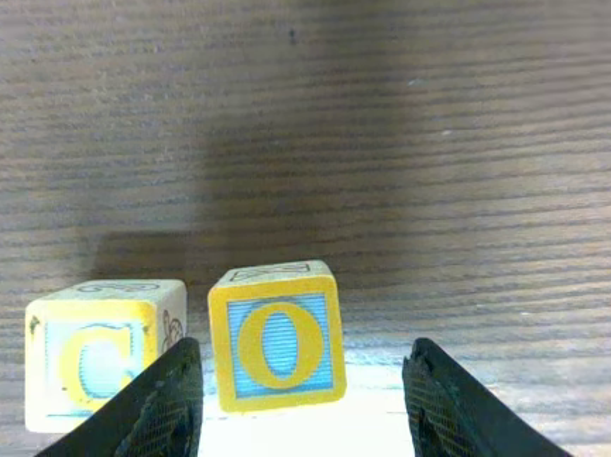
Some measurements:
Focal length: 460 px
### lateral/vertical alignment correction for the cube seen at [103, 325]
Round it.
Left: 0.04 m; up: 0.00 m.

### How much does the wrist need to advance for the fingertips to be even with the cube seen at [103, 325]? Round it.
~0.01 m.

